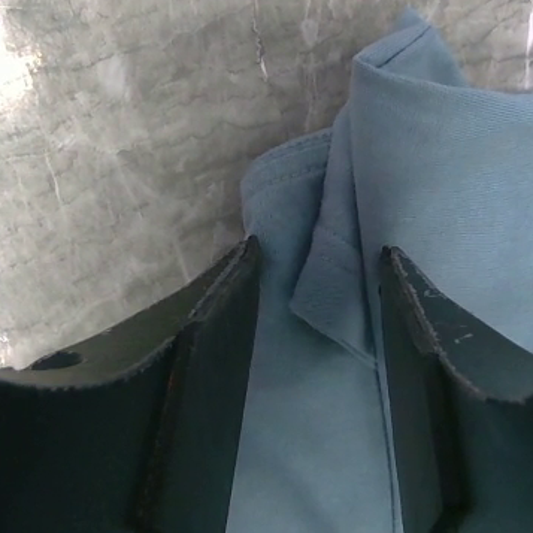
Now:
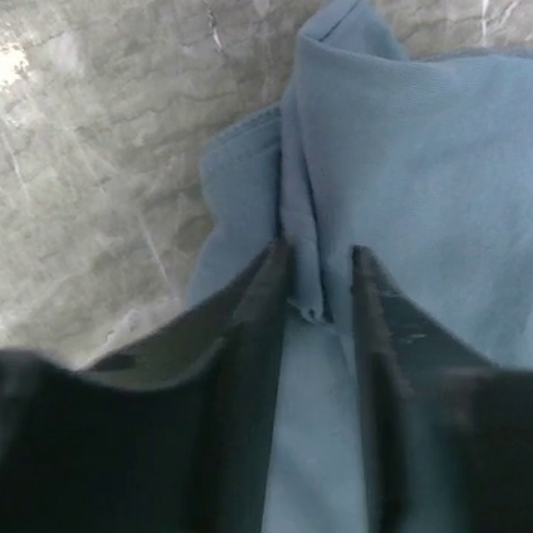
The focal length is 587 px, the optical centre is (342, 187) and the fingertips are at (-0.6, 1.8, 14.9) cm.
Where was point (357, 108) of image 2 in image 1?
[414, 133]
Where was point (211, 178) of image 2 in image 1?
[250, 196]
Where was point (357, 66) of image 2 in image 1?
[417, 92]
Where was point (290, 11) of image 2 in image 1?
[337, 43]
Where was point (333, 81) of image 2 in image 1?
[390, 106]
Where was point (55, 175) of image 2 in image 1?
[95, 198]
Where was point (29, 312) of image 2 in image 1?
[58, 337]
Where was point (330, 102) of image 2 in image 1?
[385, 126]
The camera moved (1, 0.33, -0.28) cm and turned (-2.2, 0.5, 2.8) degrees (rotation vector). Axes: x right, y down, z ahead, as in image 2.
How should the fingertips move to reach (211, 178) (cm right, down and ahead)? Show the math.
Same point in image 1: (250, 196)
Lens distortion: small
With the camera's turn undone = (250, 196) rotated by (2.2, -0.5, -2.8) degrees = (245, 178)
Shift in x = 245 − 211 = 34 px
Pixels from centre = 245 − 342 = -97 px
Depth = (focal length × move right − pixels from centre × move ahead) ÷ shift = (587 × 1 − (-97) × (-0.28)) ÷ 34 = (587 − 27.16) ÷ 34 = 559.84 ÷ 34 = 16.5 cm
Right of the camera = (x − centre x) × depth ÷ focal length = (211 − 342) × 16.5 ÷ 587 = -3.7 cm
Down from the camera = (y − centre y) × depth ÷ focal length = (178 − 187) × 16.5 ÷ 587 = -0.3 cm
From the fingertips = (right, down, depth) − fingertips = (-3.7, -0.3, 16.5) − (-0.6, 1.8, 14.9) = (-3.1, -2.1, 1.6) cm
Would closing now pinch that exact spot? no
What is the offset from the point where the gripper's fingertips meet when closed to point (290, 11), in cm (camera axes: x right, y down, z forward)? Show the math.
Same point in image 1: (337, 43)
Lens distortion: small
With the camera's turn undone = (337, 43) rotated by (2.2, -0.5, -2.8) degrees = (324, 19)
Shift in x = 324 − 290 = 34 px
Pixels from centre = 324 − 342 = -18 px
Depth = (focal length × move right − pixels from centre × move ahead) ÷ shift = (587 × 1 − (-18) × (-0.28)) ÷ 34 = (587 − 5.04) ÷ 34 = 581.96 ÷ 34 = 17.1 cm
Right of the camera = (x − centre x) × depth ÷ focal length = (290 − 342) × 17.1 ÷ 587 = -1.5 cm
Down from the camera = (y − centre y) × depth ÷ focal length = (11 − 187) × 17.1 ÷ 587 = -5.1 cm
From the fingertips = (right, down, depth) − fingertips = (-1.5, -5.1, 17.1) − (-0.6, 1.8, 14.9) = (-0.9, -6.9, 2.2) cm
Would closing now pinch that exact spot? no
